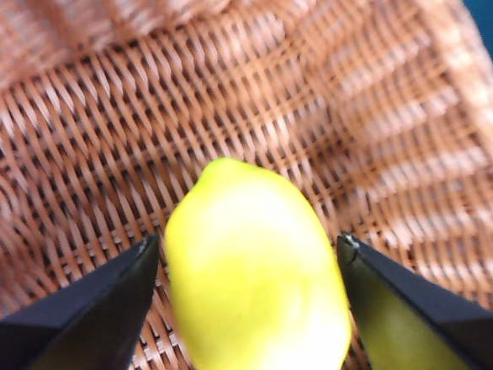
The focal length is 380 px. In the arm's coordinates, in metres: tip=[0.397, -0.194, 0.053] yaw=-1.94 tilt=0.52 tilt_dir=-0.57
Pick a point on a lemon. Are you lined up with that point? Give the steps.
Lemon: at (256, 273)
Where the gripper would land: (249, 245)
Offset right in the image ≈ -0.002 m
Offset up in the image ≈ -0.006 m
Image right, in the arm's axes = (cos(yaw), sin(yaw)) = (cos(-1.94), sin(-1.94)) = (-0.361, -0.933)
Image up, in the arm's axes = (-sin(yaw), cos(yaw)) = (0.933, -0.361)
Move = offset right × image right + offset up × image up = -0.002 × (-0.361, -0.933) + (-0.006) × (0.933, -0.361) = (-0.005, 0.004) m
Target = tip + move = (0.397, -0.194) + (-0.005, 0.004) = (0.392, -0.190) m
Length of the move = √((-0.005)² + 0.004²) = 0.006 m
Lined up (within 0.02 m)? 0.006 < 0.02, so yes
